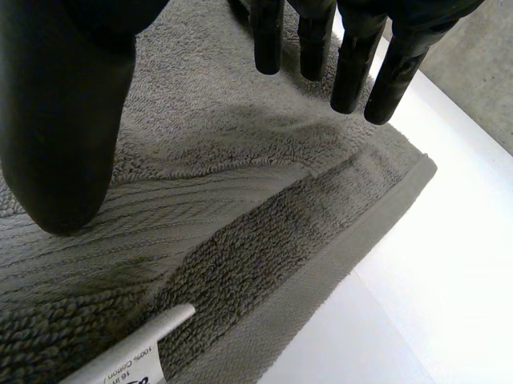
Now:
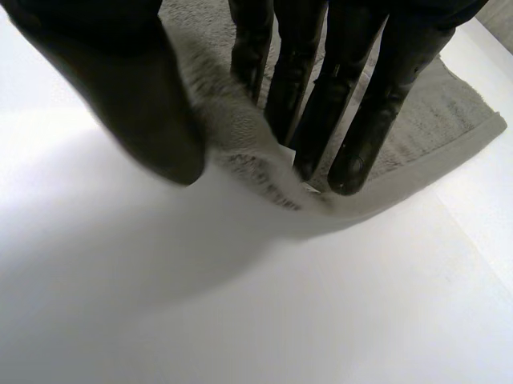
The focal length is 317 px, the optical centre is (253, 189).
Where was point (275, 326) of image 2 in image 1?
out of view
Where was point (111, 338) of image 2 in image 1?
out of view
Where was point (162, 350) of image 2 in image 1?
out of view
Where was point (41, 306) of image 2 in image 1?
out of view
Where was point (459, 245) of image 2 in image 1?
[379, 335]
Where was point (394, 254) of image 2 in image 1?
[282, 367]
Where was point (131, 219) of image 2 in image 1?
out of view
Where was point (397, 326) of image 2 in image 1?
out of view
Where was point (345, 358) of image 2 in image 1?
out of view
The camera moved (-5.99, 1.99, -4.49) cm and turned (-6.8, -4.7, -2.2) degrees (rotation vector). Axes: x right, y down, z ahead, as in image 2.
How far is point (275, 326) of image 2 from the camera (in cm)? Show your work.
In image 1: out of view, so can't triangulate
Depth ≈ 14.2 cm
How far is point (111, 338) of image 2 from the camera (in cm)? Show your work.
In image 1: out of view, so can't triangulate
Depth ≈ 12.2 cm
